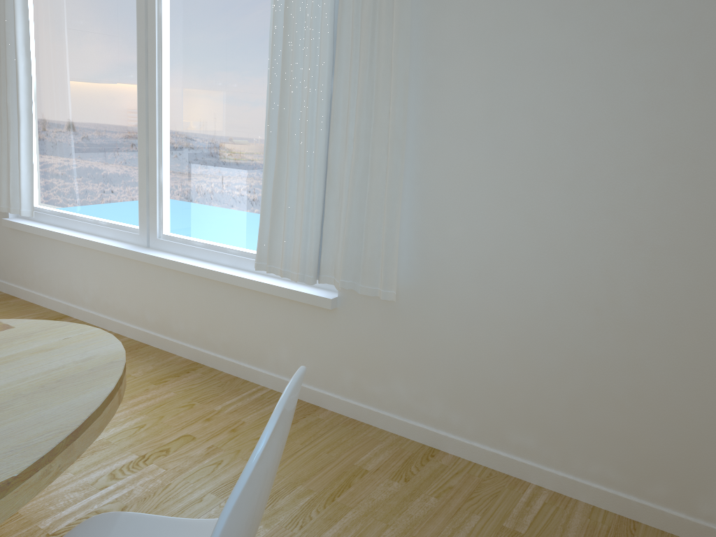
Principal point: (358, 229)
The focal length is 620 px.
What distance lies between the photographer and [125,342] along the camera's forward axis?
3.54 m

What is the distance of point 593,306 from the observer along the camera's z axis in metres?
2.17

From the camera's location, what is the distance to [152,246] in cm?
352

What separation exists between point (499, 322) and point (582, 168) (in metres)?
0.65

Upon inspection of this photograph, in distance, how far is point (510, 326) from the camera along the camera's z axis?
7.68ft

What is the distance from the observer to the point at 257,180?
307 centimetres

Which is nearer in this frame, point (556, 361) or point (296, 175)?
point (556, 361)

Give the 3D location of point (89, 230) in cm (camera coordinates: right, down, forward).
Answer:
(-166, 1, 383)

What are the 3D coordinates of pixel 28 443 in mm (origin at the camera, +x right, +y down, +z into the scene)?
(-595, 387, 1118)

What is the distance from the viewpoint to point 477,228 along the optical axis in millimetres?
2364

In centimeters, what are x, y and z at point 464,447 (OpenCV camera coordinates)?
(43, 88, 250)

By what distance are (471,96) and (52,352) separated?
1.63 metres

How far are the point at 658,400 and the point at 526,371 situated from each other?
450 millimetres

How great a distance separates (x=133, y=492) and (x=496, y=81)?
196 centimetres

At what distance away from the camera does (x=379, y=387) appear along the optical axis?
2703 millimetres

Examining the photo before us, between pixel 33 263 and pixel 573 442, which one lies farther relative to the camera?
pixel 33 263

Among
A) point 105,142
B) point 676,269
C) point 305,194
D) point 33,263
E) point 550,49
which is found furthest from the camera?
point 33,263

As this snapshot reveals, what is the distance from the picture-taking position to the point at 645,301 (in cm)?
207

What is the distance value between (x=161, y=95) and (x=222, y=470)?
6.56 feet

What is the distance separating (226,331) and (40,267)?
1.69 meters

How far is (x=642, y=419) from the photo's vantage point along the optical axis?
6.96ft

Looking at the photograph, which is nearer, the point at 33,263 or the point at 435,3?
the point at 435,3

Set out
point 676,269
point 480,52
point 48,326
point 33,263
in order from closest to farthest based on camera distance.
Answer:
point 48,326 < point 676,269 < point 480,52 < point 33,263
